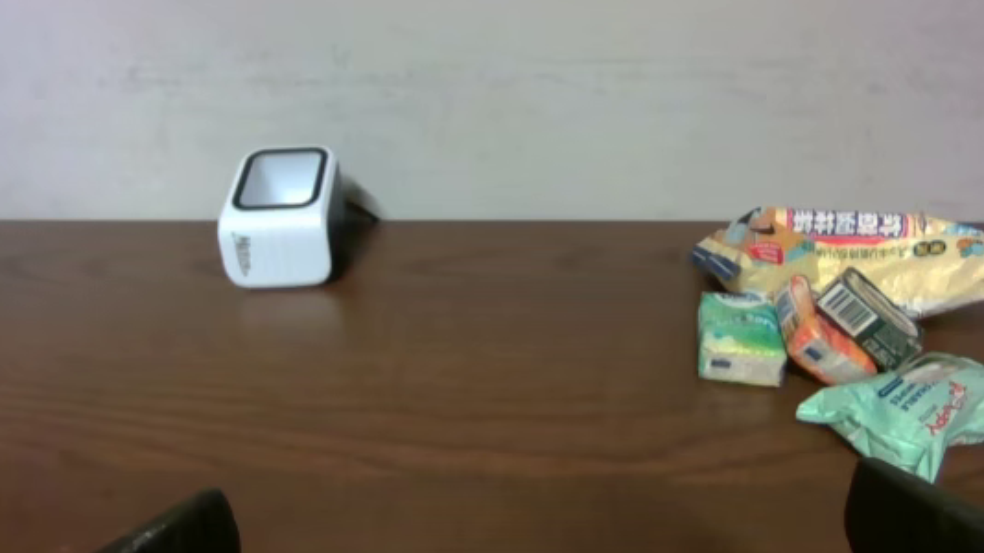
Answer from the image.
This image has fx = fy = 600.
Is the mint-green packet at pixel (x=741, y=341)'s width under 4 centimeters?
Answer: No
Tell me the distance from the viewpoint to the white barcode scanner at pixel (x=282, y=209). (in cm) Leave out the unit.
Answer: 47.8
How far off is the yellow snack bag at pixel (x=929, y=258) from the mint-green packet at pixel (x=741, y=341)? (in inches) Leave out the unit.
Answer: 5.9
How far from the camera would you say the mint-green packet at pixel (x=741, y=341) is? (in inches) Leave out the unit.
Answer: 15.0
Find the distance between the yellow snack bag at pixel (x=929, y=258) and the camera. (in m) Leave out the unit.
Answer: 0.405
